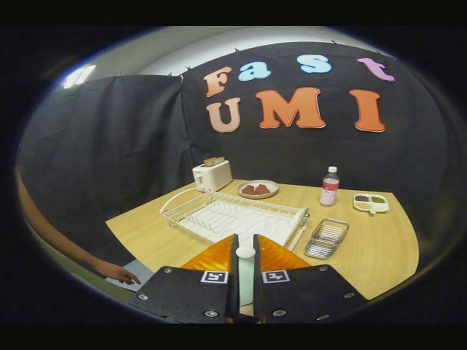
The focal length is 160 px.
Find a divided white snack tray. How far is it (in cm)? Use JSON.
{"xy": [370, 202], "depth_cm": 44.8}
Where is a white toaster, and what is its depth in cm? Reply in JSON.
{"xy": [212, 175], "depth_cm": 76.8}
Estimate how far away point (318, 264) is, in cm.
30.0
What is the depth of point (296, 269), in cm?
7.5
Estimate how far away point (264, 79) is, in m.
0.717
